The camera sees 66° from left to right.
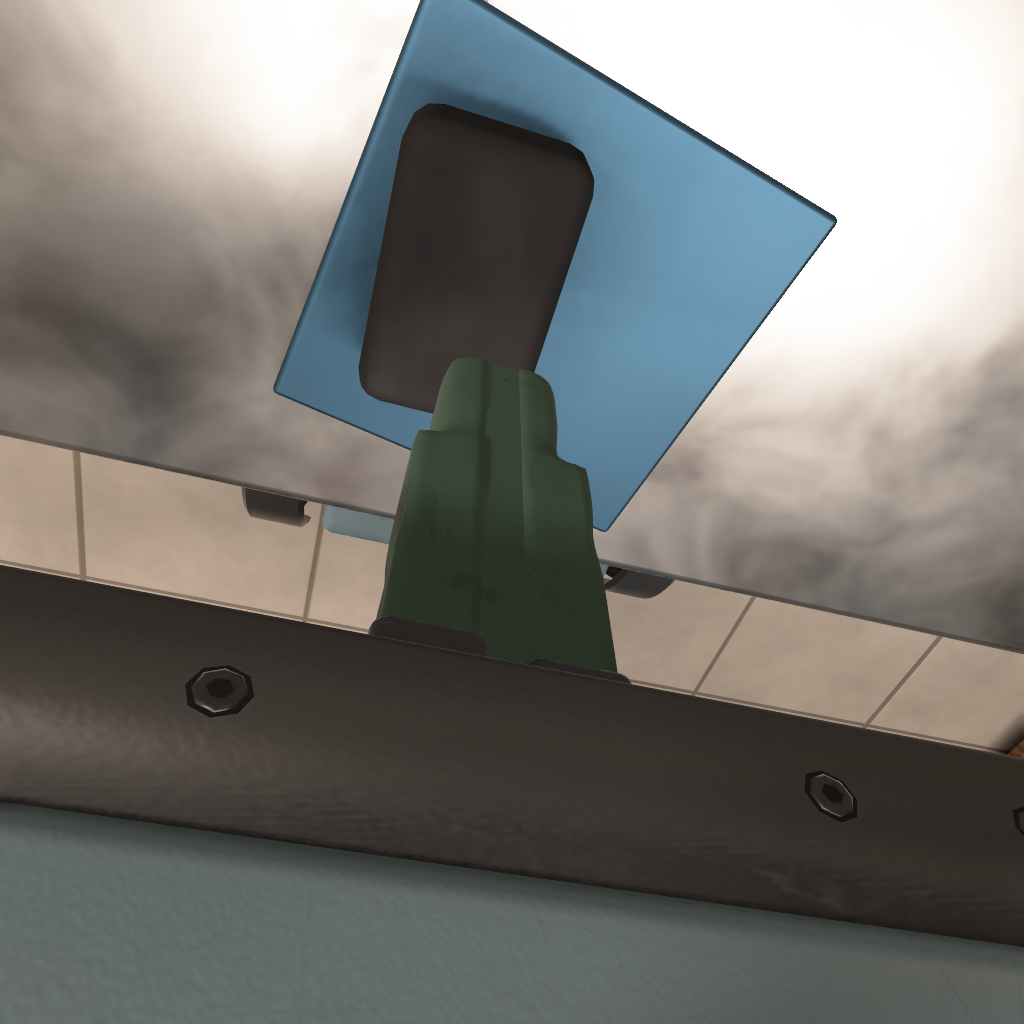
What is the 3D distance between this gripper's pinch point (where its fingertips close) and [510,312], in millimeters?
69

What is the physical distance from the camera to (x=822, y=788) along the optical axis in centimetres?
6.6

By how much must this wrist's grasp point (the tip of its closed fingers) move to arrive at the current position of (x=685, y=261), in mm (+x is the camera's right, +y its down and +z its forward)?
(56, -55, 83)

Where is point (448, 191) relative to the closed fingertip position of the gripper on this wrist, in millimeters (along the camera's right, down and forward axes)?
(-11, -59, 42)

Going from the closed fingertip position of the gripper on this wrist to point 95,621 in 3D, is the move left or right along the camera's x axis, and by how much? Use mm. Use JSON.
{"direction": "left", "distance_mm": 28}

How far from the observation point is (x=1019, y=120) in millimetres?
216

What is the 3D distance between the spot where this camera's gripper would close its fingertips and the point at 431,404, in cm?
8.0

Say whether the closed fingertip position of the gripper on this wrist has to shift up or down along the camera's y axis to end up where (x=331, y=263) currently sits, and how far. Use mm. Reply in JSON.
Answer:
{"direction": "up", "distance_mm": 54}

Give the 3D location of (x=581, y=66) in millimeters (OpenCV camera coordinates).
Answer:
(18, -116, 204)

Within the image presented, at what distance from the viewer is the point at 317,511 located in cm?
134.2

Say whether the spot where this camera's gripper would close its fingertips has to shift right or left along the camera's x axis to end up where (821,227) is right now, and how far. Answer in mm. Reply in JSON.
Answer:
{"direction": "right", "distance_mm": 94}

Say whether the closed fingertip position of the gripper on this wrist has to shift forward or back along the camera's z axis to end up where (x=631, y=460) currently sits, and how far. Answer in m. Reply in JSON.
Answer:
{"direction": "forward", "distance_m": 0.124}

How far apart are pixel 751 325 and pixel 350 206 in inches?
4.98

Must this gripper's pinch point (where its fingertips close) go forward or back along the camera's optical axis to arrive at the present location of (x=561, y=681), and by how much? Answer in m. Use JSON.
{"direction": "back", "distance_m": 0.083}

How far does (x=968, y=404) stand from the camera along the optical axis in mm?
268

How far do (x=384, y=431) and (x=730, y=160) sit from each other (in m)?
0.135

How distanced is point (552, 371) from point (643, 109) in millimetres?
80

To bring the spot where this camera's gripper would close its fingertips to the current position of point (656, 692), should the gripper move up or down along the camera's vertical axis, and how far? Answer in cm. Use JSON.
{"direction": "down", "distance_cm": 3.6}

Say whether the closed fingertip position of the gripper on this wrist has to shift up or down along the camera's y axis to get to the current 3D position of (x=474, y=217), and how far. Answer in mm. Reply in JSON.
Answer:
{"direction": "up", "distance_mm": 54}

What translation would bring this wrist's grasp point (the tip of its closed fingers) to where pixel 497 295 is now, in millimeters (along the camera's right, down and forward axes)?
(0, -38, 58)
